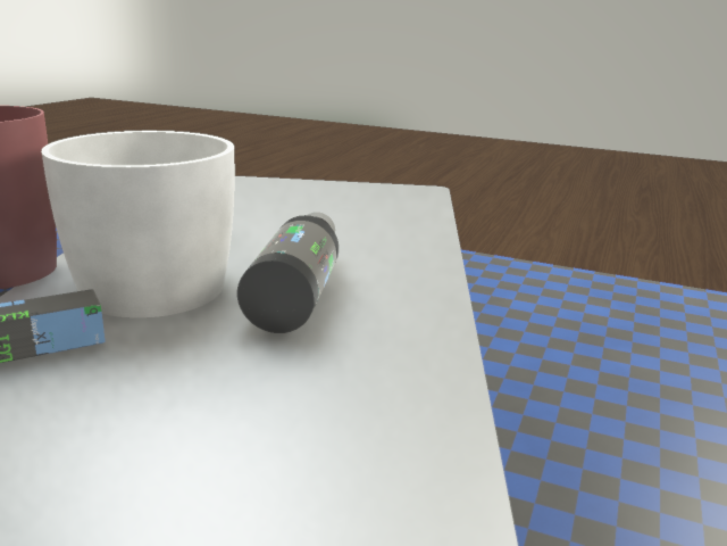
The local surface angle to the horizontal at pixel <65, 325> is 90°.
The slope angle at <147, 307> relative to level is 77°.
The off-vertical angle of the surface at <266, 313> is 0°.
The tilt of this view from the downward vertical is 69°.
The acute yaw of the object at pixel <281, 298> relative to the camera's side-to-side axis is 83°.
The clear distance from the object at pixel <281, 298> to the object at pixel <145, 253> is 0.024 metres.
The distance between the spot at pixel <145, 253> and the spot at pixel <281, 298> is 0.091 metres.
